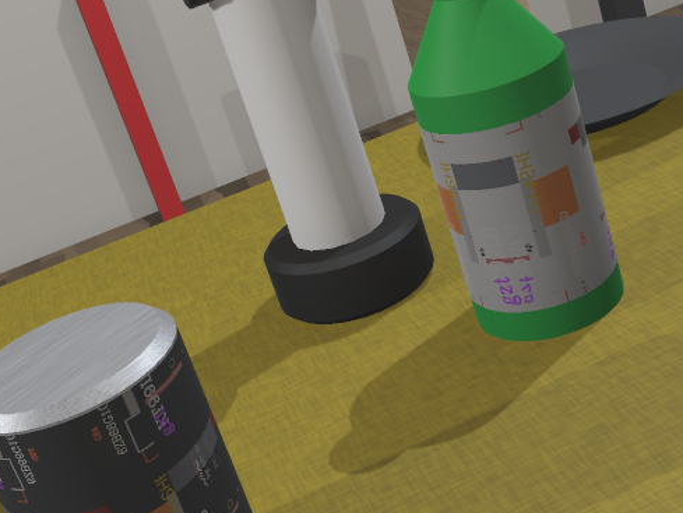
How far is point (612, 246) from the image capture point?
1.784 ft

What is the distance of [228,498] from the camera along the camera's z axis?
414 millimetres

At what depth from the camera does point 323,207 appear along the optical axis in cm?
60.1

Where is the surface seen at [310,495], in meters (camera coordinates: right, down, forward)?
(-0.012, 0.094, 0.487)

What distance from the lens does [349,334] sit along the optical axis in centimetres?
59.9

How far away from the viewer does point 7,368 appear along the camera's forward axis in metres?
0.407

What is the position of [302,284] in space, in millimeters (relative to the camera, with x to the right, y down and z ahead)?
(-19, 14, 606)

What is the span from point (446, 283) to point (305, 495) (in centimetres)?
16.6

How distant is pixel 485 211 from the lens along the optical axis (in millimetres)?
516

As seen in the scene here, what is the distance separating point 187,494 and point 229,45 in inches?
9.97

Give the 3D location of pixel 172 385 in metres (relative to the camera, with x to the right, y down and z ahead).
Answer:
(-0.053, 0.041, 0.392)

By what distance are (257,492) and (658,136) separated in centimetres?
34.0

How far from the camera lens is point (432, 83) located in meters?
0.503

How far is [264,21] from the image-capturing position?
1.849ft

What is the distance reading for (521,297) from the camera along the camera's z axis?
53.0 cm
